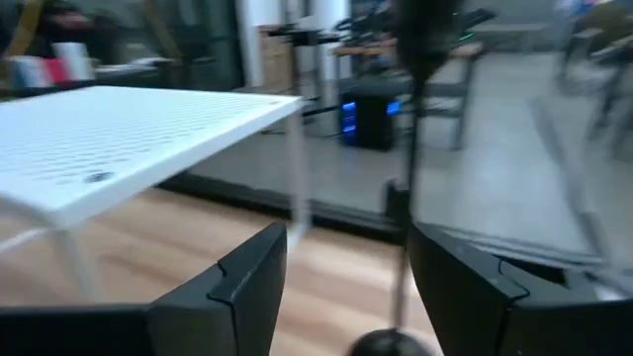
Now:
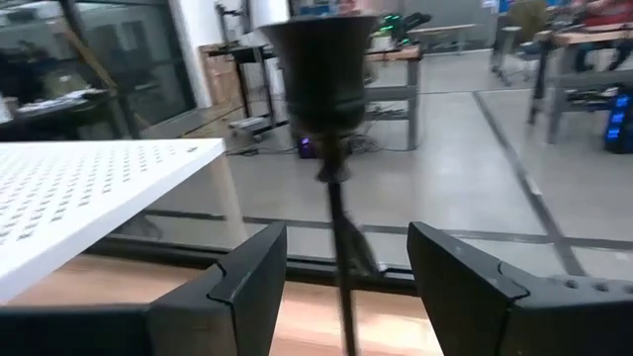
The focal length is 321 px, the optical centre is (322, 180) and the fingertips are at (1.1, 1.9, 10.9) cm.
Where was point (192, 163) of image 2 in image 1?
[273, 113]
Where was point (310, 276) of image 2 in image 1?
[355, 230]
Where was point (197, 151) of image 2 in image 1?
[278, 104]
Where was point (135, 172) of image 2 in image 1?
[220, 117]
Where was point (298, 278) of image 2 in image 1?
[344, 228]
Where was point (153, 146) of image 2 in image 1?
[238, 98]
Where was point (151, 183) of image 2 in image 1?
[235, 126]
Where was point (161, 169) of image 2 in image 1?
[245, 115]
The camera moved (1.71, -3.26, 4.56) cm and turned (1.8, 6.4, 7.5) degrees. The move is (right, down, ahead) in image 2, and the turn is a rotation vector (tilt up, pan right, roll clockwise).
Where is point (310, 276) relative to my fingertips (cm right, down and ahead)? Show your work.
In image 1: (355, 230)
Lens distortion: small
Without the rotation = (355, 230) rotated by (-1.8, -6.4, -7.5) degrees = (326, 238)
Disparity in y = 238 - 276 = -38 px
Pixels from centre = 238 - 180 = 58 px
Depth = (focal length × move down - pixels from centre × move ahead) / disparity = (321 × (-3.26) - 58 × 4.56) / (-38) = (-1046.46 - 264.48) / (-38) = -1310.94 / (-38) = 34.5 cm
Right of the camera = (x - centre x) × depth / focal length = (310 - 322) × 34.5 / 321 = -1.3 cm
Down from the camera = (y - centre y) × depth / focal length = (276 - 180) × 34.5 / 321 = 10.3 cm
From the fingertips = (right, down, depth) - fingertips = (-1.3, 10.3, 34.5) - (1.1, 1.9, 10.9) = (-2.4, 8.4, 23.6) cm
Between the fingers? no
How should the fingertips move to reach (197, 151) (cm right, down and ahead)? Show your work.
In image 1: (278, 104)
Lens distortion: small
Without the rotation = (278, 104) rotated by (-1.8, -6.4, -7.5) degrees = (232, 122)
Disparity in x = 232 - 197 = 35 px
Pixels from centre = 232 - 322 = -90 px
Depth = (focal length × move right - pixels from centre × move ahead) / disparity = (321 × 1.71 - (-90) × 4.56) / 35 = (548.91 - (-410.4)) / 35 = 959.31 / 35 = 27.4 cm
Right of the camera = (x - centre x) × depth / focal length = (197 - 322) × 27.4 / 321 = -10.7 cm
Down from the camera = (y - centre y) × depth / focal length = (151 - 180) × 27.4 / 321 = -2.5 cm
From the fingertips = (right, down, depth) - fingertips = (-10.7, -2.5, 27.4) - (1.1, 1.9, 10.9) = (-11.8, -4.4, 16.5) cm
Between the fingers? no
